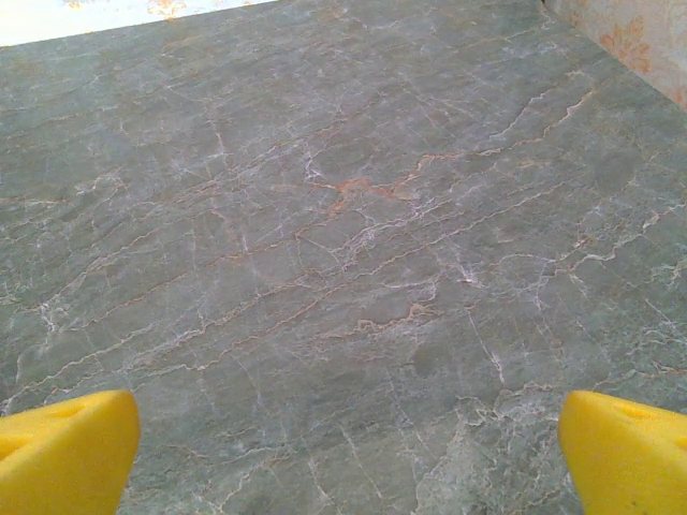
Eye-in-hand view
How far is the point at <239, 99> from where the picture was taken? roughly 0.286 m
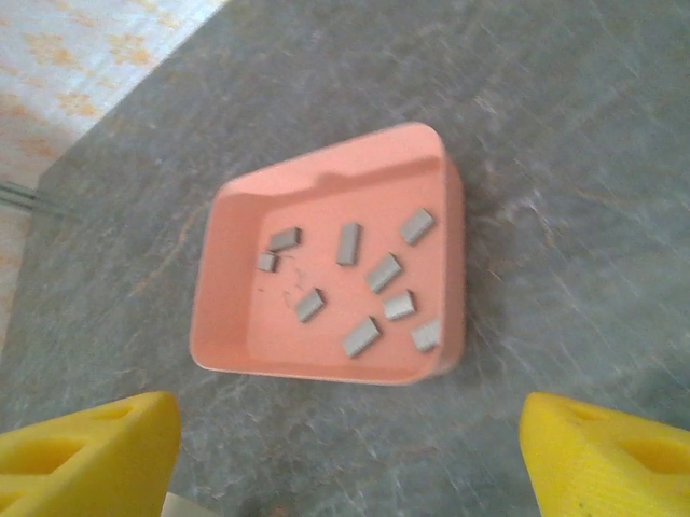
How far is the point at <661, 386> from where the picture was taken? roughly 0.166 m
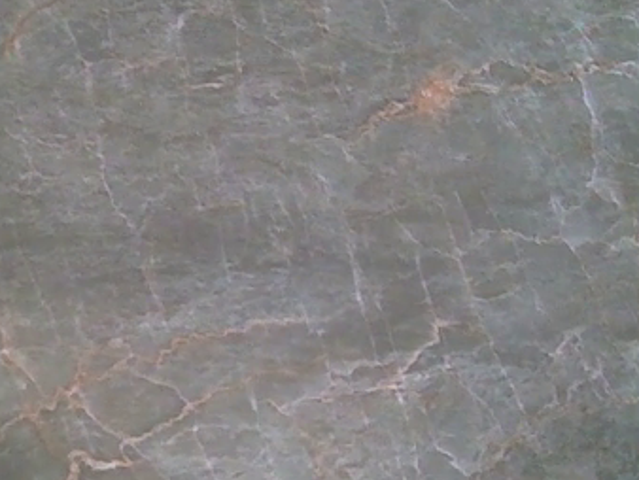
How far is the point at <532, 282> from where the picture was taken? roughly 0.234 m
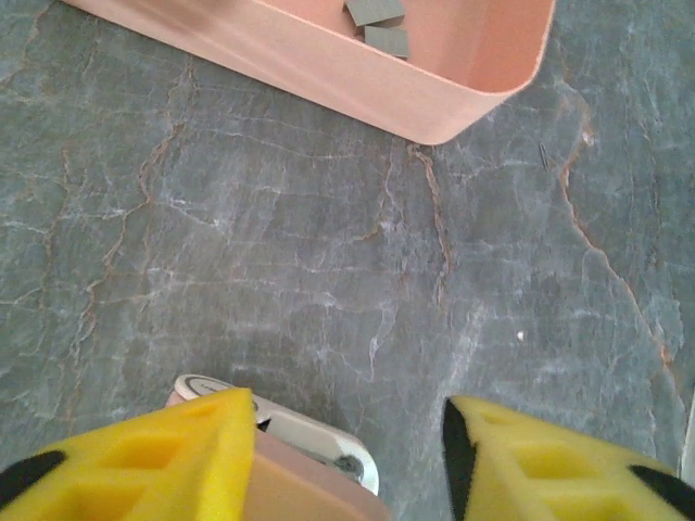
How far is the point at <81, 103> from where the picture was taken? roughly 0.144 m
